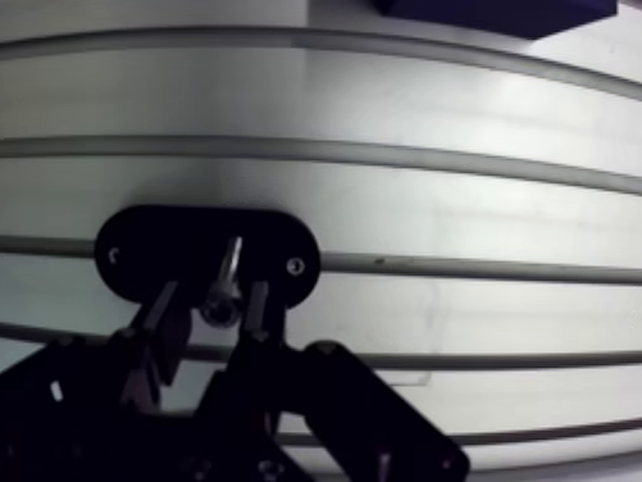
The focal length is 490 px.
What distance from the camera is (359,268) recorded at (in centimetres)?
23.0

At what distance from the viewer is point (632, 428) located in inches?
10.23

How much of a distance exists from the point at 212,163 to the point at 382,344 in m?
0.12

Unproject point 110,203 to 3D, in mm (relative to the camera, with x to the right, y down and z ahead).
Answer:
(-98, -18, 215)

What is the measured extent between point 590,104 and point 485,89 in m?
0.06

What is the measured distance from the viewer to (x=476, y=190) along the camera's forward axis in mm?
219

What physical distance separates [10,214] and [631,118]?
0.32 metres

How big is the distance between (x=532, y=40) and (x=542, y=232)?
0.306 ft

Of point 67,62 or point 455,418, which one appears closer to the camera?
point 67,62

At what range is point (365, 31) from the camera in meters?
0.20

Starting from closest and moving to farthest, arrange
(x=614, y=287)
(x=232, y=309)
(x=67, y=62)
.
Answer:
1. (x=232, y=309)
2. (x=67, y=62)
3. (x=614, y=287)

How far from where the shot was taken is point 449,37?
20.3 cm

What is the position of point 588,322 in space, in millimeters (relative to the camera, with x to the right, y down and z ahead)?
(147, 44, 238)

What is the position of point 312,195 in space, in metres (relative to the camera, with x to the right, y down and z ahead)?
(-0.004, -0.020, 0.217)

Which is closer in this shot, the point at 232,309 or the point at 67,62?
the point at 232,309

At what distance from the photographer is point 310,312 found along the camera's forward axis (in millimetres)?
230

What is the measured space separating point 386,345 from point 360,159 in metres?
0.09

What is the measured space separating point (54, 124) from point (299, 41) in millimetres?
121

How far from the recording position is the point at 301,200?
218 millimetres

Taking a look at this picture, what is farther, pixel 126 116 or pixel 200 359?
pixel 200 359

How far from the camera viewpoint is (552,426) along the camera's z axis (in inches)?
9.95

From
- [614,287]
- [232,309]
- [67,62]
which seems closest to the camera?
[232,309]

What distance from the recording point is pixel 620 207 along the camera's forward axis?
0.731 ft
